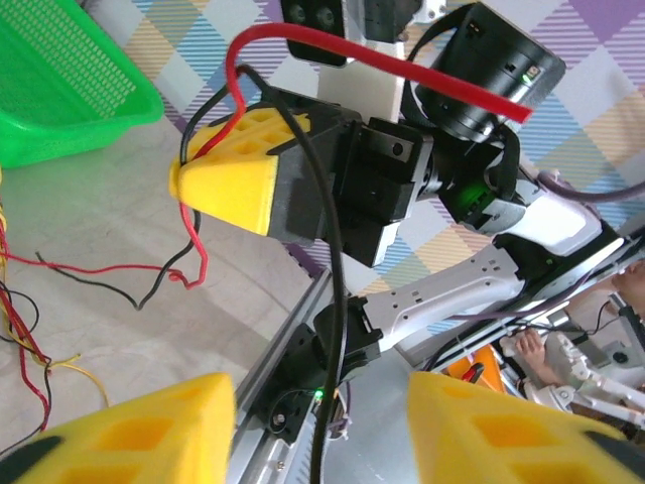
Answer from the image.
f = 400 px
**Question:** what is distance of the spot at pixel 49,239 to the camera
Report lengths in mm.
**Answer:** About 415 millimetres.

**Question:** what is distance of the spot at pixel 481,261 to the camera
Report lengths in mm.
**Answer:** About 491 millimetres.

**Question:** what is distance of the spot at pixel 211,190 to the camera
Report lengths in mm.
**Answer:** About 151 millimetres.

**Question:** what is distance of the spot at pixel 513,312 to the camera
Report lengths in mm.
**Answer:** About 502 millimetres.

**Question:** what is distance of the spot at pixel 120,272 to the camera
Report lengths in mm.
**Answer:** About 455 millimetres.

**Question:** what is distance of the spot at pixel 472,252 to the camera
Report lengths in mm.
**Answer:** About 753 millimetres.

